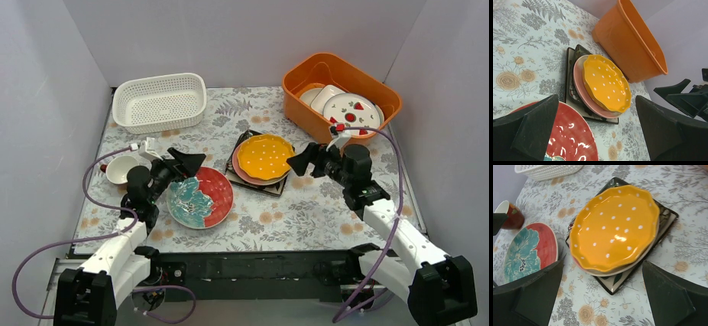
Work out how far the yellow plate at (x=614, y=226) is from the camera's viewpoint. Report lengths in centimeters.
29.0 cm

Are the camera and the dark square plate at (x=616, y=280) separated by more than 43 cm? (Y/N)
N

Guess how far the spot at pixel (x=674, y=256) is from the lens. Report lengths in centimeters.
26.5 cm

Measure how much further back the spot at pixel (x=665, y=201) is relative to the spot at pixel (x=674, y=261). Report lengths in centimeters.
4.5 cm

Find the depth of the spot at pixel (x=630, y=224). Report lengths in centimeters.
27.1 cm

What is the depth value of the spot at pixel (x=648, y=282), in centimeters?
12.8 cm

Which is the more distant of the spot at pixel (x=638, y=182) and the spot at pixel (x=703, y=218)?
the spot at pixel (x=638, y=182)

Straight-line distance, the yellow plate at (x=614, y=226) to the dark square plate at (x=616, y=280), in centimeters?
11.0 cm

